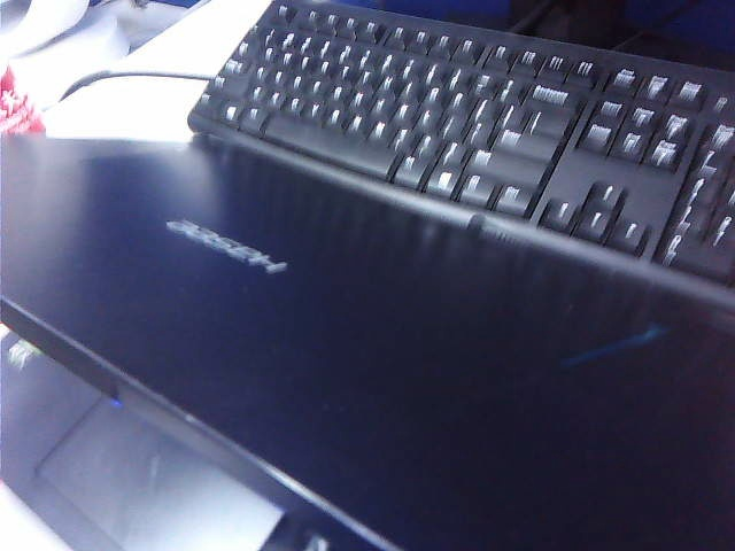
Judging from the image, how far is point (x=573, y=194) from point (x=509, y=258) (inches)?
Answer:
approximately 2.7 in
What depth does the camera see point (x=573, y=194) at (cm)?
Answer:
approximately 31.0 cm
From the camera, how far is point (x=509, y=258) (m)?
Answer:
approximately 0.276 m
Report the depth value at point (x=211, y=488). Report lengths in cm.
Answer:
approximately 23.8 cm
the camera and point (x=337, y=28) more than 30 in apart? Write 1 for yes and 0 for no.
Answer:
0
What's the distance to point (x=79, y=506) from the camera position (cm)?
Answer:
approximately 24.2 cm
